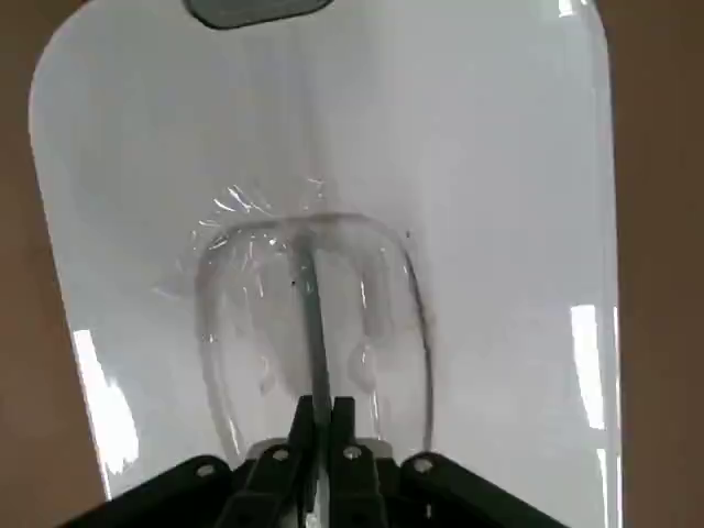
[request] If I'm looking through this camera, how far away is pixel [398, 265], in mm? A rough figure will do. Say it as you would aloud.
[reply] One hundred eighty-seven millimetres.
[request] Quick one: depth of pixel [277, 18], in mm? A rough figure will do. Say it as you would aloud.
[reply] One hundred seventy-six millimetres.
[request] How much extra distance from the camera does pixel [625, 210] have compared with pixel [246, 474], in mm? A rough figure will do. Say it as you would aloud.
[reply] Eighty-two millimetres.
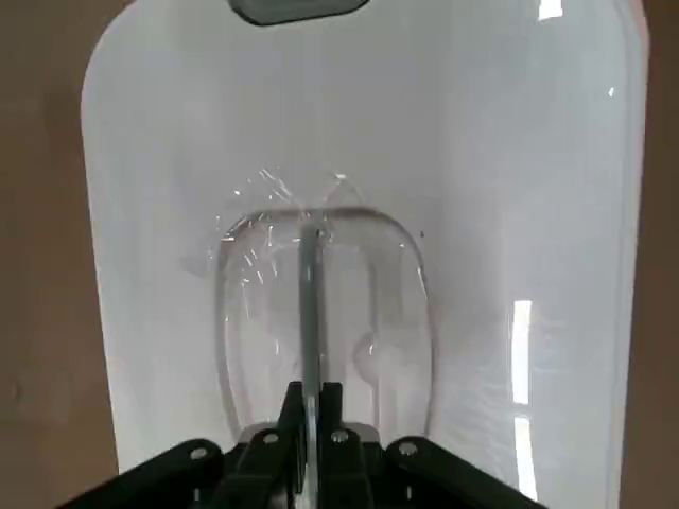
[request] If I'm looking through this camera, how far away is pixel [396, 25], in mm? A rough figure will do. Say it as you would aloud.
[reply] One hundred sixty-five millimetres.
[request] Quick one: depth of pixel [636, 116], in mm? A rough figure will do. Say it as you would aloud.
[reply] One hundred forty-seven millimetres.
